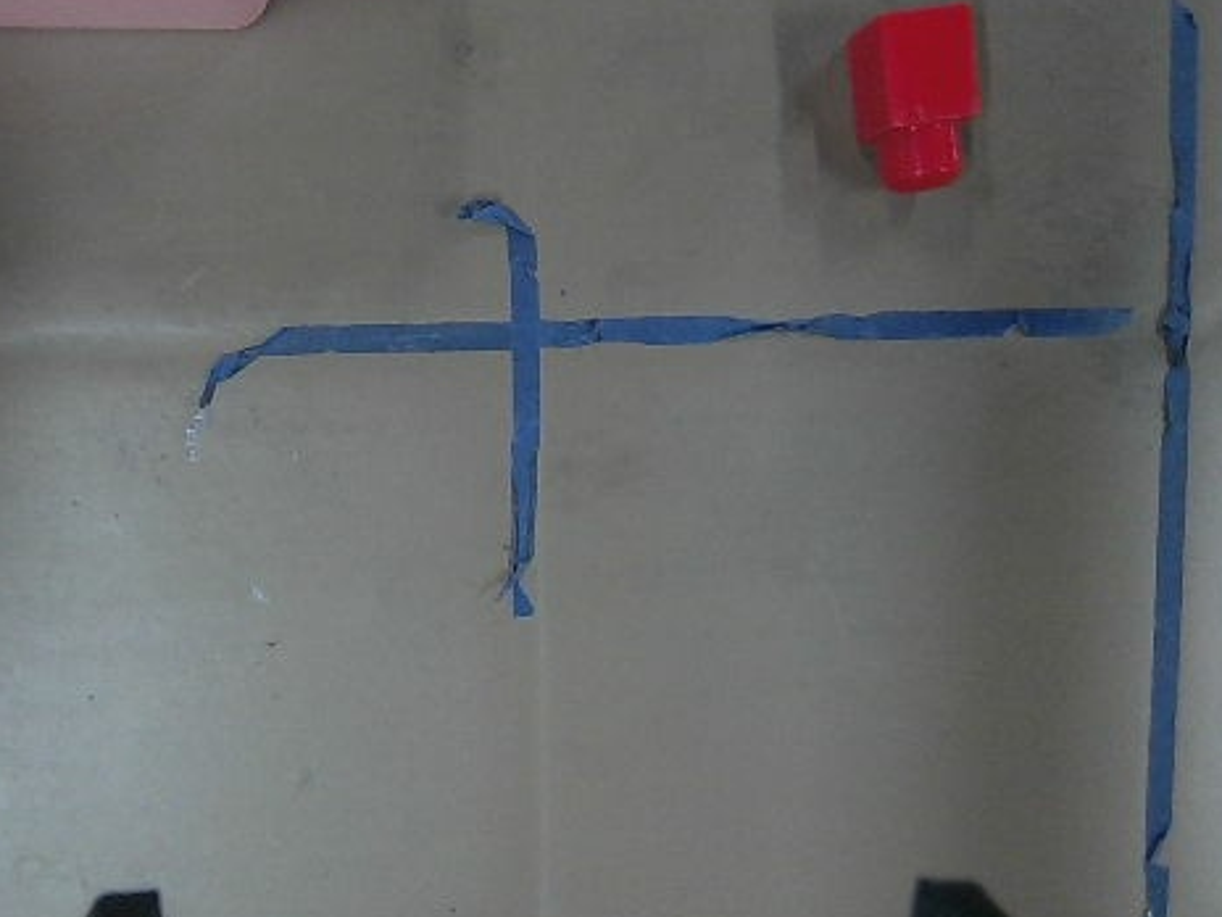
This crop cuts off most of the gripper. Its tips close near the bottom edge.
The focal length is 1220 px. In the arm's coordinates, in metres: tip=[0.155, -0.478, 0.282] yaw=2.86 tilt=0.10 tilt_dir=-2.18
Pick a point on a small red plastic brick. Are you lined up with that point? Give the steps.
Small red plastic brick: at (912, 56)
Spot straight below the gripper: (452, 615)
Offset right in the image ~ 0.153 m
Offset up in the image ~ 0.186 m
Image right, in the arm's axes = (cos(yaw), sin(yaw)) = (cos(2.86), sin(2.86)) = (-0.961, 0.278)
Image up, in the arm's axes = (-sin(yaw), cos(yaw)) = (-0.278, -0.961)
Move = offset right * image right + offset up * image up = 0.153 * (-0.961, 0.278) + 0.186 * (-0.278, -0.961) = (-0.199, -0.136) m
New position = tip + move = (0.155, -0.478) + (-0.199, -0.136) = (-0.044, -0.614) m
Length of the move = sqrt((-0.199)**2 + (-0.136)**2) = 0.241 m
Lined up (within 0.02 m)? 0.241 >= 0.02, so no
